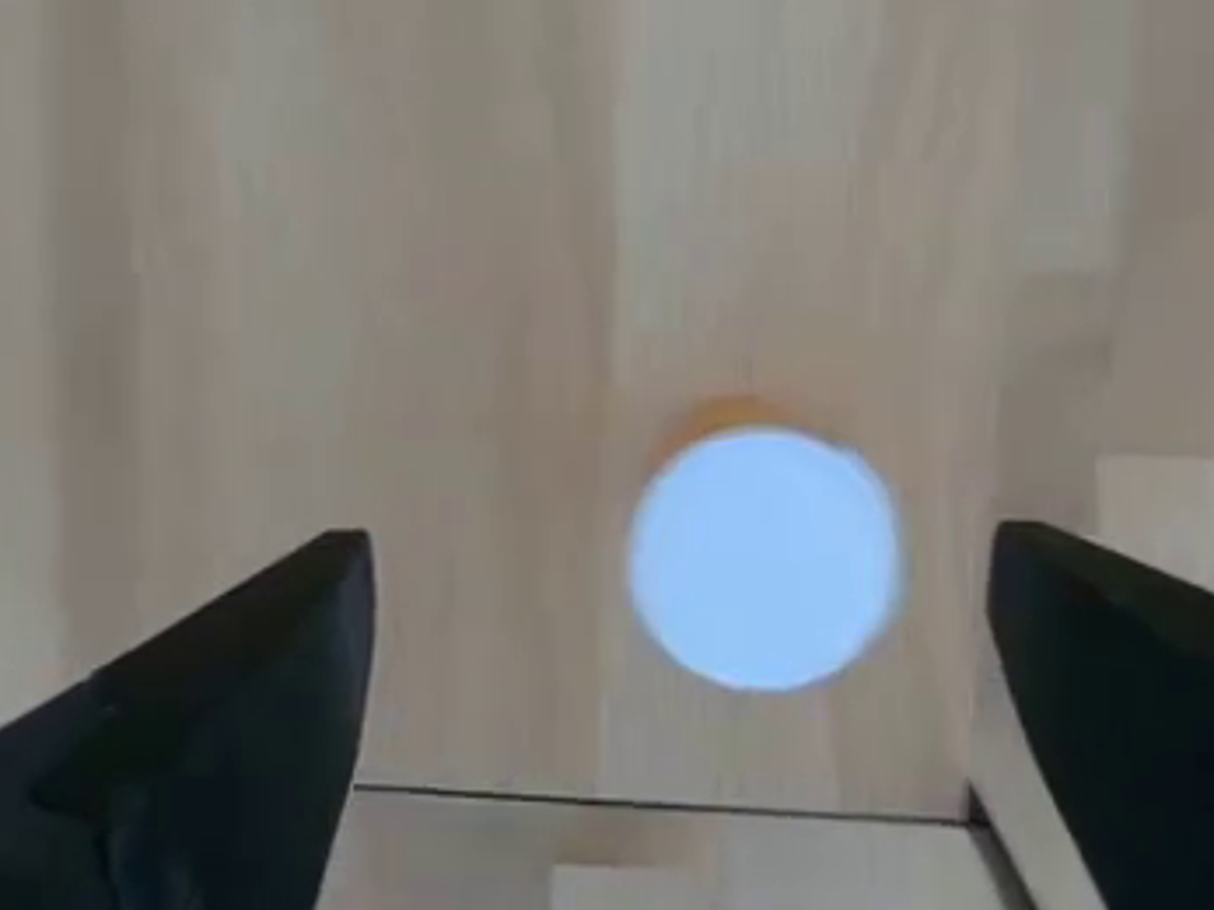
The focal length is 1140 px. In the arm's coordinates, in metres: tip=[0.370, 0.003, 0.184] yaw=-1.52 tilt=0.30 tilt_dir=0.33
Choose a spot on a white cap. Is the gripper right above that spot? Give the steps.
White cap: at (767, 551)
Spot straight below the gripper: (685, 469)
Gap right in the picture ≈ 0.013 m
Gap up in the picture ≈ -0.014 m
Picture right, in the arm's axes = (cos(yaw), sin(yaw)) = (cos(-1.52), sin(-1.52)) = (0.051, -0.999)
Picture up, in the arm's axes = (-sin(yaw), cos(yaw)) = (0.999, 0.051)
Move = gap right · picture right + gap up · picture up = 0.013 · (0.051, -0.999) + (-0.014) · (0.999, 0.051) = (-0.013, -0.014) m
Target = tip + move = (0.370, 0.003) + (-0.013, -0.014) = (0.357, -0.011) m
Distance to move = √((-0.013)² + (-0.014)²) = 0.019 m
Lined up (within 0.02 m)? 0.019 < 0.02, so yes
